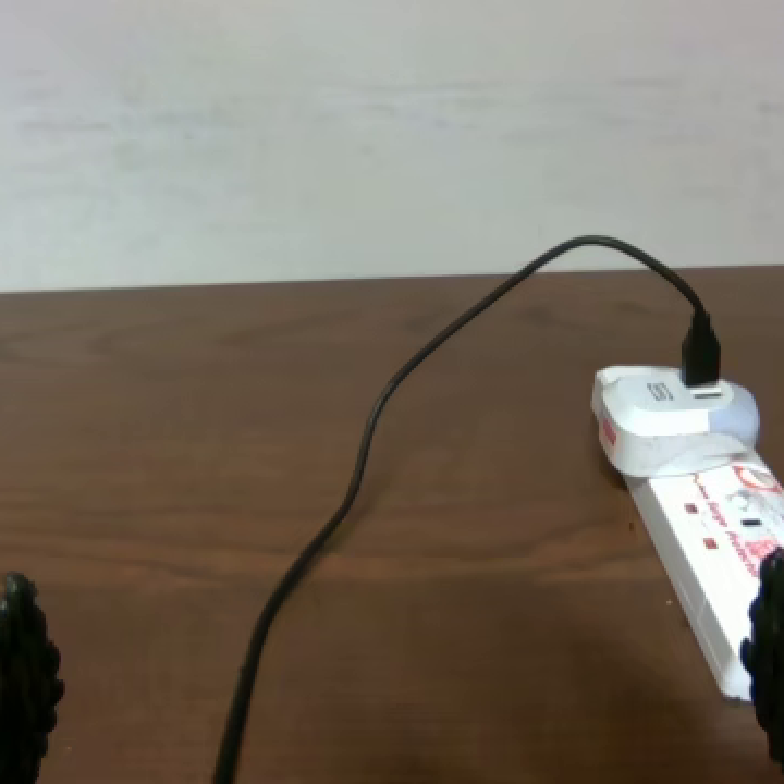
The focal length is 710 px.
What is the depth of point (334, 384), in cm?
47.1
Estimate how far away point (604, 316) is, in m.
0.536
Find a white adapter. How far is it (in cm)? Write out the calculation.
Position in the image: (678, 432)
Endpoints: (655, 544), (776, 483)
Apparent size = √((776 - 655)² + (544 - 483)²) = 136 px
Actual size ≈ 6.3 cm
Depth = focal length × actual size / apparent size = 710 × 6.3 / 136 = 32.9 cm
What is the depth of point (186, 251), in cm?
61.5
